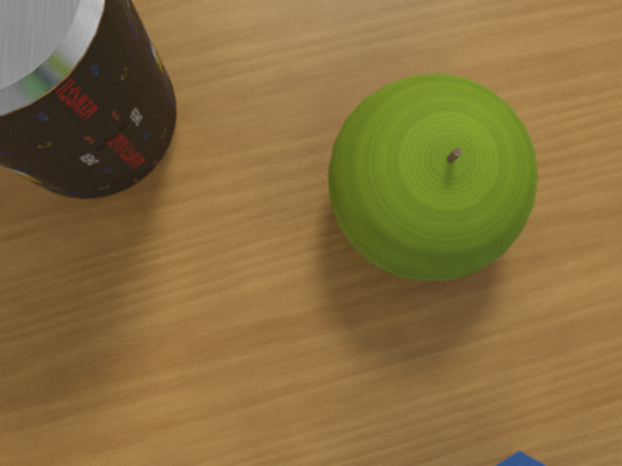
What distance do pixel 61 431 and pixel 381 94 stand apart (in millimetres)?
167

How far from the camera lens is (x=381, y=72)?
0.300 m

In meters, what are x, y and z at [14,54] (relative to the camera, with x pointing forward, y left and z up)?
(0.172, 0.066, 0.040)

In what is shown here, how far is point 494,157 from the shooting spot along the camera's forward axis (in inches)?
9.18

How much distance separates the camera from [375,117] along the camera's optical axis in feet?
0.792

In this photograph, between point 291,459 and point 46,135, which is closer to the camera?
point 46,135

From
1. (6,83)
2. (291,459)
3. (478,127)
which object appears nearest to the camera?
(6,83)

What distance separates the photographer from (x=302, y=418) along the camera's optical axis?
0.934ft

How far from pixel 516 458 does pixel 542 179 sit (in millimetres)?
105

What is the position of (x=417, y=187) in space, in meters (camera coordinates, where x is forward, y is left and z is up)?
(0.231, -0.032, 0.014)

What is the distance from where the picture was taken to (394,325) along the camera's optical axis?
0.289 metres

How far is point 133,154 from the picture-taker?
0.842 ft

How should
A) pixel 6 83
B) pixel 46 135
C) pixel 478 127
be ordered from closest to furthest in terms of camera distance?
1. pixel 6 83
2. pixel 46 135
3. pixel 478 127

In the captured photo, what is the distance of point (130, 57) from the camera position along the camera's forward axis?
20.9cm

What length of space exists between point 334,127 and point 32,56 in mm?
144

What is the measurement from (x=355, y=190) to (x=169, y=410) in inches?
4.37

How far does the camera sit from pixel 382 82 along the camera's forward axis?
30.0 centimetres

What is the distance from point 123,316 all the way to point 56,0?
14.1cm

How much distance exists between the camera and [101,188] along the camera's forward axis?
10.71 inches

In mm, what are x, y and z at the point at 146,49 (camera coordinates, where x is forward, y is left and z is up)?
(229, 49, 55)

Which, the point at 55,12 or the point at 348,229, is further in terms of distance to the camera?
the point at 348,229

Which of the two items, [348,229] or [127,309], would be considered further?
[127,309]

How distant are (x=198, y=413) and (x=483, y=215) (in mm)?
128
